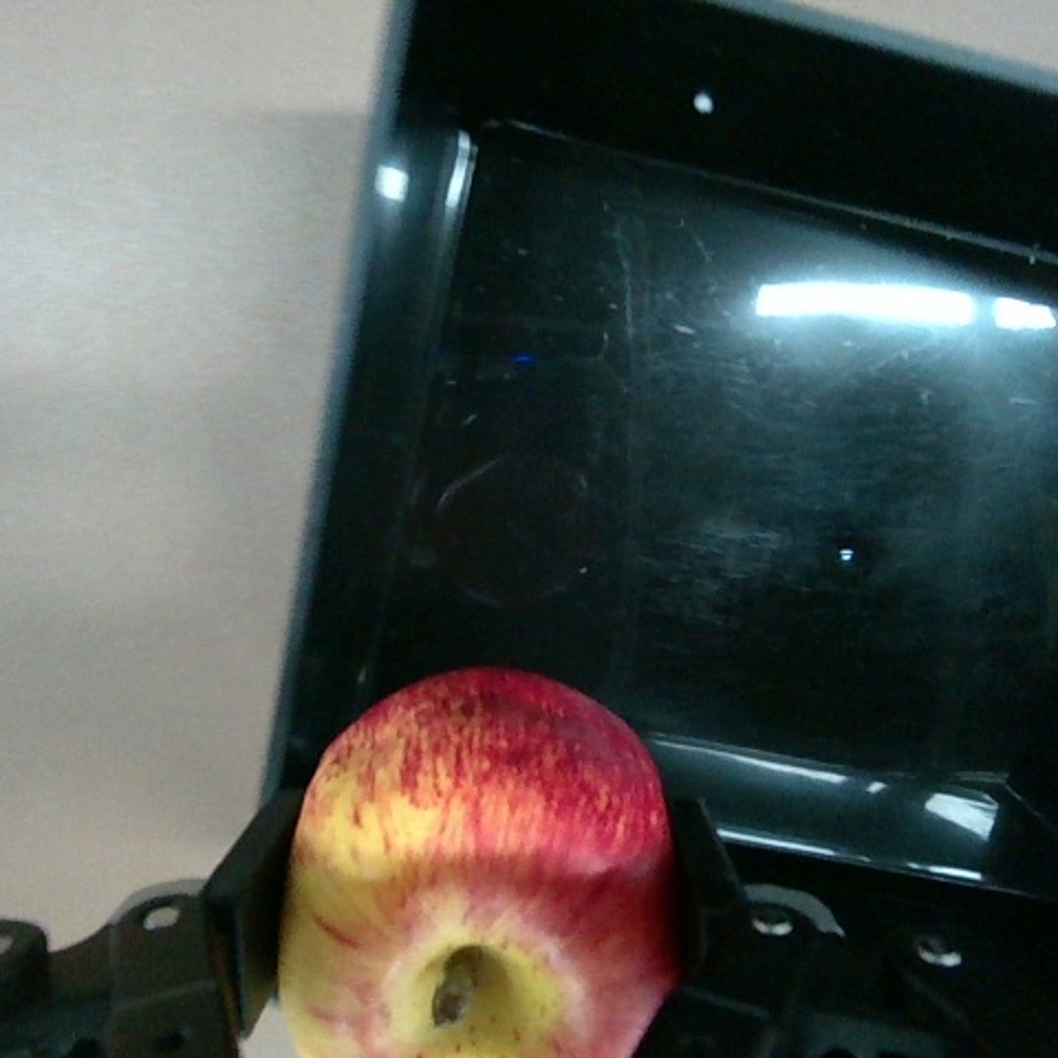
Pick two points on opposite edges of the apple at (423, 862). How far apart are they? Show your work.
Real size ~ 5.9 cm
Endpoints: (289, 862), (673, 862)
Apparent size = 673 - 289 = 384 px
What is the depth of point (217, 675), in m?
0.30
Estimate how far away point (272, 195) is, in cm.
26.1
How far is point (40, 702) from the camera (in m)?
0.30
